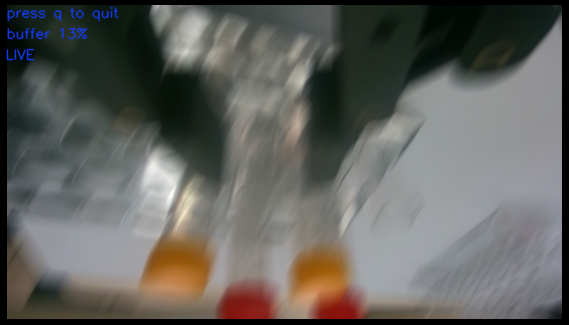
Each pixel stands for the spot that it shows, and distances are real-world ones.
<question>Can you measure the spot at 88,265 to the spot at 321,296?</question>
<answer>34.3 cm</answer>
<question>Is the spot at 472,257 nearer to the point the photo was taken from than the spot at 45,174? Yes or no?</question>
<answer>no</answer>
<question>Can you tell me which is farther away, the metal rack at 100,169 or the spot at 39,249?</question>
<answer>the spot at 39,249</answer>
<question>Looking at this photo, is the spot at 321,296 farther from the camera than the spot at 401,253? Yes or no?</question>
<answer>no</answer>
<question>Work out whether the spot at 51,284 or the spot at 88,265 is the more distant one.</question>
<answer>the spot at 51,284</answer>
